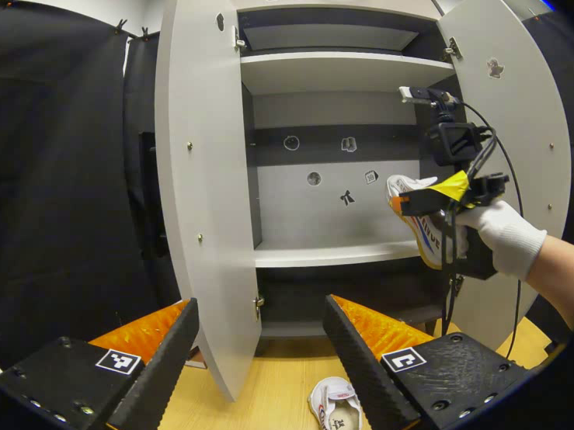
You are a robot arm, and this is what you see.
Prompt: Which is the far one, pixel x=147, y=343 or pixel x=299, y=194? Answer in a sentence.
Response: My answer is pixel x=299, y=194.

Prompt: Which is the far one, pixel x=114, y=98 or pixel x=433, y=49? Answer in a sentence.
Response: My answer is pixel x=114, y=98.

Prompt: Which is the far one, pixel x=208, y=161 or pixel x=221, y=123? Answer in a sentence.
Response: My answer is pixel x=221, y=123.

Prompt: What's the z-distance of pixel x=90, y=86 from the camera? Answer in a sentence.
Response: I'd say 60.2 centimeters.

